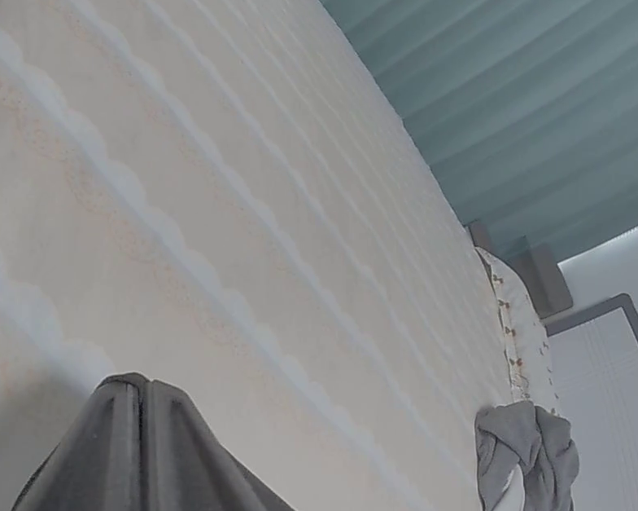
The scene depth at the surface at (35, 41) is 14.4 cm.
Looking through the camera, the surface at (401, 279) is about 50.6 cm away.
The distance from the camera to the surface at (338, 400) is 28.7 cm.
The scene depth at the surface at (233, 43) is 34.2 cm.
